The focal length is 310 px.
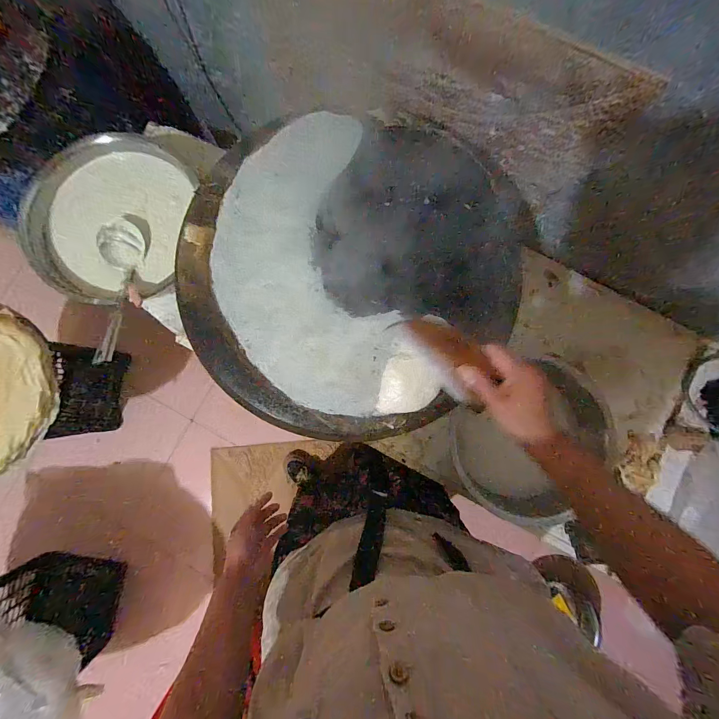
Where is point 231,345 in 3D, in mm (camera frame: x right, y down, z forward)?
(-195, -22, 477)

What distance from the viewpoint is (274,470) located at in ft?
4.282

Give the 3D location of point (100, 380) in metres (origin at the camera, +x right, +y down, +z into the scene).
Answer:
(-0.967, 0.080, 1.168)

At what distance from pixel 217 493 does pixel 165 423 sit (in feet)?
1.170

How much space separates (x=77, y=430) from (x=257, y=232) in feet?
3.936

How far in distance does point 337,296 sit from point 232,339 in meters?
0.172

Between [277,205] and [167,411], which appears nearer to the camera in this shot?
[277,205]

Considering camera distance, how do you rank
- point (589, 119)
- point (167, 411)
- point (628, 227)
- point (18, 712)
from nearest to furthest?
point (589, 119) < point (628, 227) < point (18, 712) < point (167, 411)

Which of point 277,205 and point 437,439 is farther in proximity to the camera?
point 437,439

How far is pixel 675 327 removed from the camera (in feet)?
2.246

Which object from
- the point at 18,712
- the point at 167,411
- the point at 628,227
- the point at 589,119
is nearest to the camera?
the point at 589,119

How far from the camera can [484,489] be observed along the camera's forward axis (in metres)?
0.598

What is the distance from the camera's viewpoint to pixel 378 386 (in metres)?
0.472

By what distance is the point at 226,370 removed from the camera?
0.483 m

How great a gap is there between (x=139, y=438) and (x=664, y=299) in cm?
171.6

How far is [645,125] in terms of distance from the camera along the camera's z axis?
46.0 centimetres

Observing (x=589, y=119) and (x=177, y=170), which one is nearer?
(x=589, y=119)

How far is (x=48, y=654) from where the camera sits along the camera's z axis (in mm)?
782

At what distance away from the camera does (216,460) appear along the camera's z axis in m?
1.268

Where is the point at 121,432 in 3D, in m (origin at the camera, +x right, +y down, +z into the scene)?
(-0.967, 0.298, 1.269)

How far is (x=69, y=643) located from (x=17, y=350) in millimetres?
786

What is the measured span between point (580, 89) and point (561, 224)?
0.256 meters

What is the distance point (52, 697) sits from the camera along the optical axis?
747 mm
